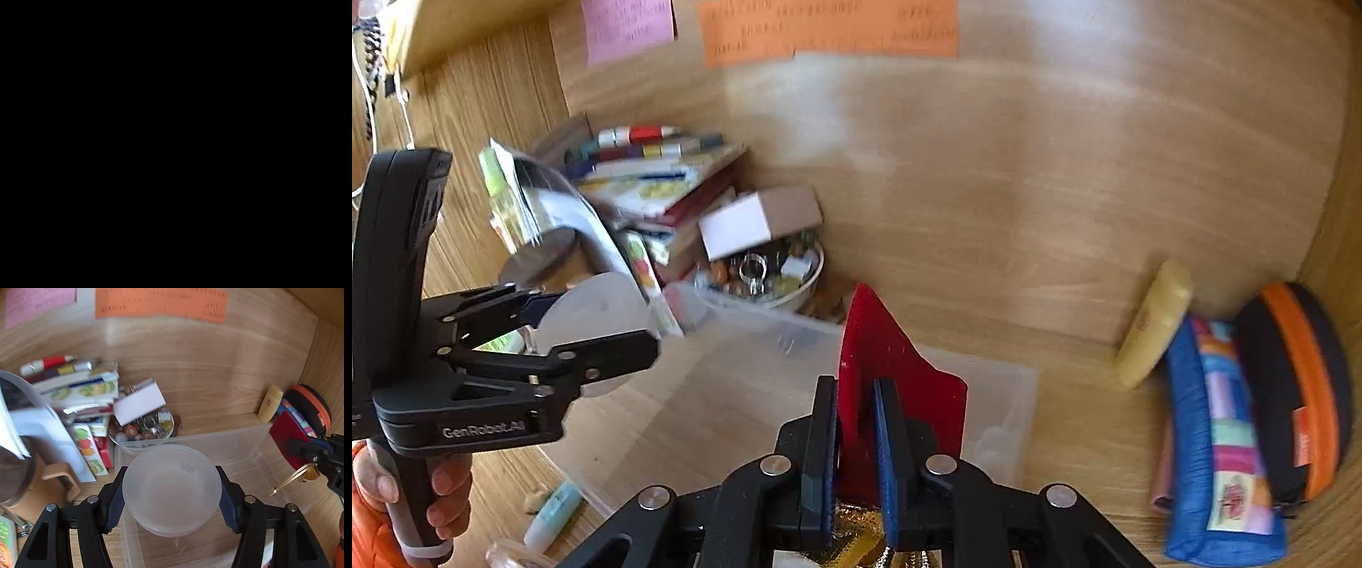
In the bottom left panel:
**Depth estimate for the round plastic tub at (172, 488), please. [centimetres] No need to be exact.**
9

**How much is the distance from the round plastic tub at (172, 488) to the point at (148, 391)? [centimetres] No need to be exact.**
14

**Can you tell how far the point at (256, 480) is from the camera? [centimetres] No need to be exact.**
23

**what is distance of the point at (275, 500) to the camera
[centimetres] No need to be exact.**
20

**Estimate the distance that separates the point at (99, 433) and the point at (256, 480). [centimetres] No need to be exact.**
26

